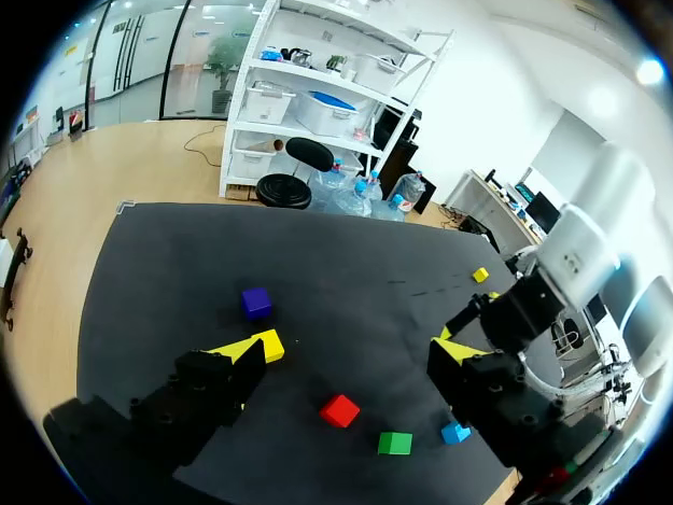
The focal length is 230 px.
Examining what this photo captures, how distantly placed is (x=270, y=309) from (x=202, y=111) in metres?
3.31

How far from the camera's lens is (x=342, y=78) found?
1.13 metres

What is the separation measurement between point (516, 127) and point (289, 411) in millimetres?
3569

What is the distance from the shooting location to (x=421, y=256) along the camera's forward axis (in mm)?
512

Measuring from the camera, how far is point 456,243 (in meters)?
0.64

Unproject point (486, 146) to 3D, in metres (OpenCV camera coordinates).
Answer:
(1.924, -1.396, 2.242)

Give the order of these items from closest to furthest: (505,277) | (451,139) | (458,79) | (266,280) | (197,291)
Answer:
(197,291)
(266,280)
(505,277)
(458,79)
(451,139)

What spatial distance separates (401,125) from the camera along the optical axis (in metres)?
1.41

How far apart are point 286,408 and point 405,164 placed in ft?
6.74

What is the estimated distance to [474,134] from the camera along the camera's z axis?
83.44 inches

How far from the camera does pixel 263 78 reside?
3.977ft

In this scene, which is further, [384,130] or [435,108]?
[435,108]

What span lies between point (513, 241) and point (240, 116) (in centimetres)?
347.3

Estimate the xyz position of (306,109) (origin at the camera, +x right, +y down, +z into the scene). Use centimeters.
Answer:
(-21.0, -95.6, 128.8)

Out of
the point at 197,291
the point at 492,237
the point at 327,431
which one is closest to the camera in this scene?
the point at 327,431

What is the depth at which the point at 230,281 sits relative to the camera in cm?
29.5

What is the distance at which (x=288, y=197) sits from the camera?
114.5 cm

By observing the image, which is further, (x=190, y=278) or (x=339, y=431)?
(x=190, y=278)

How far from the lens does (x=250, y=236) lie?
0.36 metres

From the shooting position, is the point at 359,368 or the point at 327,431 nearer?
the point at 327,431

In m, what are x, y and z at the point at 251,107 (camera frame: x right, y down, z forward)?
(-0.506, -0.851, 1.062)

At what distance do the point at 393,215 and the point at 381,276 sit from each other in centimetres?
111.6

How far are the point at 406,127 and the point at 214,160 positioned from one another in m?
1.73
